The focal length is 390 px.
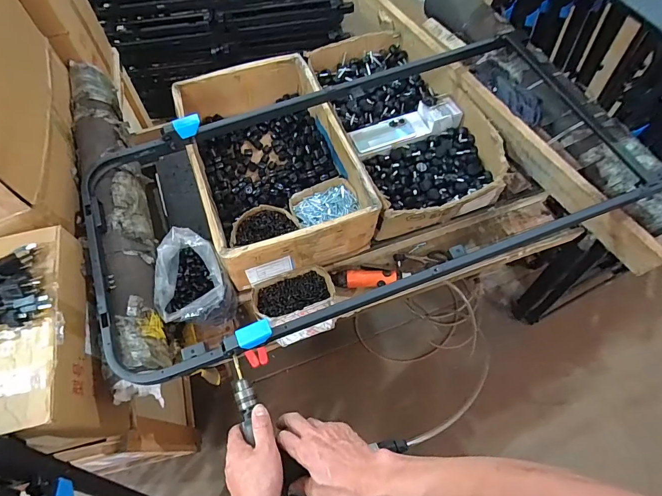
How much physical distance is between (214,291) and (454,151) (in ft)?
2.27

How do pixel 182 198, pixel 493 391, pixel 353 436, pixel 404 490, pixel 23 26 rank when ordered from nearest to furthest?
pixel 404 490
pixel 353 436
pixel 23 26
pixel 182 198
pixel 493 391

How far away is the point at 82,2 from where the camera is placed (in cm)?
108.7

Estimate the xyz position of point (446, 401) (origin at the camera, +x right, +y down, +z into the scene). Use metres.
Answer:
(0.372, 0.500, 1.303)

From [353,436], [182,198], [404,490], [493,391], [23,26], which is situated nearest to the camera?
[404,490]

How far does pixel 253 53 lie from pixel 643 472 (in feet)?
7.03

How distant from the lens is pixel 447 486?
0.44m

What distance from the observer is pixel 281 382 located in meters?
1.45

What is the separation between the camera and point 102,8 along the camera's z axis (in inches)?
57.86

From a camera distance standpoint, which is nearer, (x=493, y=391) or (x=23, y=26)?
(x=23, y=26)

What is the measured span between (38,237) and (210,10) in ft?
4.08

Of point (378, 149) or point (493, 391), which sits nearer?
point (378, 149)

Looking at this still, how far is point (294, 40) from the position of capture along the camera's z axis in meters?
1.64

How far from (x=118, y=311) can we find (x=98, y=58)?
868mm

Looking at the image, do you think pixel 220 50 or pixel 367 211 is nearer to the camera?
pixel 367 211

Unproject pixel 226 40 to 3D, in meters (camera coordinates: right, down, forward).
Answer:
(-0.437, -0.864, 1.587)

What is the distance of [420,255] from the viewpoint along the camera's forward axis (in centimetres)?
100.5

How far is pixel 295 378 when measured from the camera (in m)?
1.46

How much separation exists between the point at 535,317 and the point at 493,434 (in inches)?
18.14

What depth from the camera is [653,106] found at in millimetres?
887

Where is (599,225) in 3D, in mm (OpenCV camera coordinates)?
(565, -49, 873)

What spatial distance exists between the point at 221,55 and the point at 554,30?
3.994 feet

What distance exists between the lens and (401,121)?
1047mm
